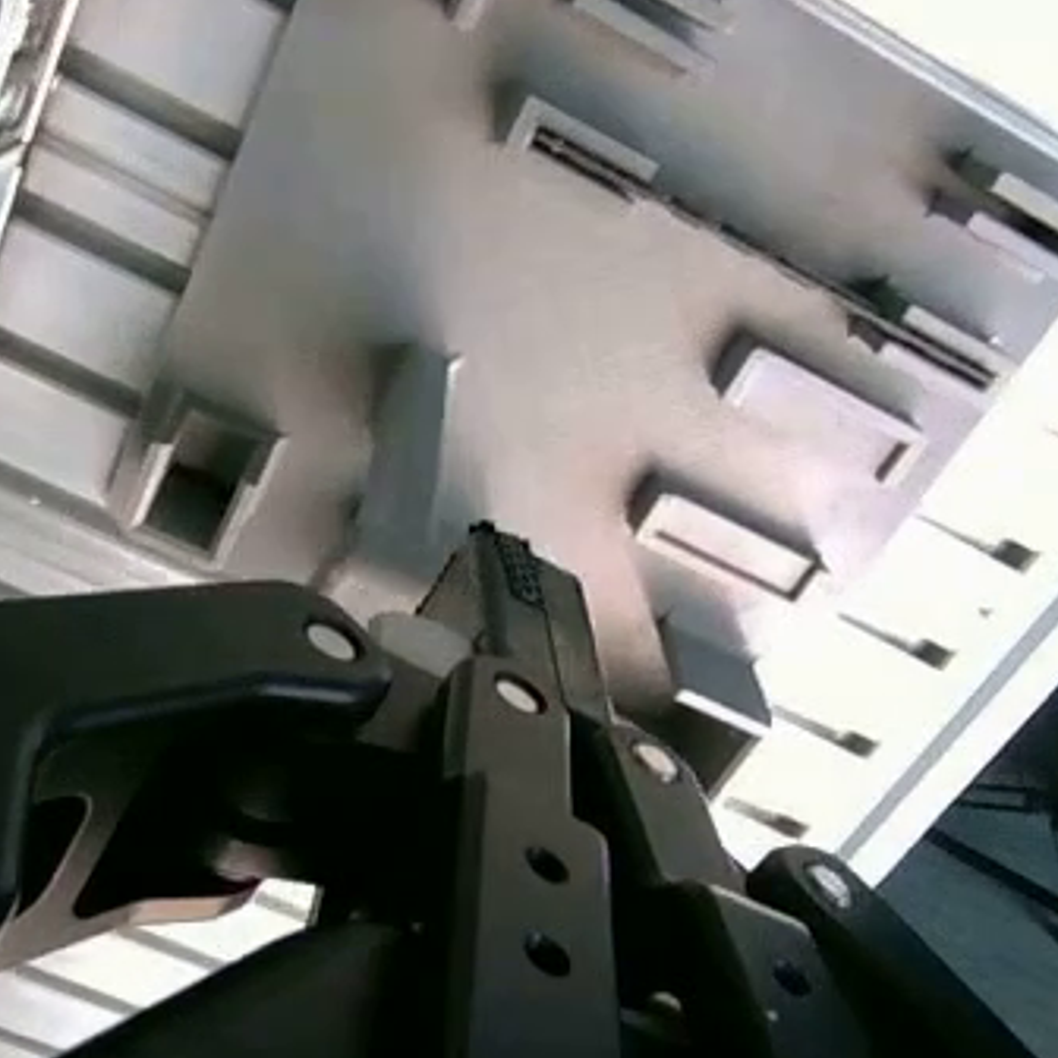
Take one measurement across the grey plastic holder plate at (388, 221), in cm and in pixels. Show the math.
True size ≈ 21.6 cm
Edge pixels: (233, 164), (955, 445)
Apparent size = √((955 - 233)² + (445 - 164)²) = 775 px
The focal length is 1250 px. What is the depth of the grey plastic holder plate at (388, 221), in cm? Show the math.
Depth = focal length × true size / apparent size = 1250 × 21.6 / 775 = 34.8 cm
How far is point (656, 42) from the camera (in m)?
0.284
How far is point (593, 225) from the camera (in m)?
0.329
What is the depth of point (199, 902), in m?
0.115
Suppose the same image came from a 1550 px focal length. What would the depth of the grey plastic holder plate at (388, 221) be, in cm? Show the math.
Depth = focal length × true size / apparent size = 1550 × 21.6 / 775 = 43.2 cm
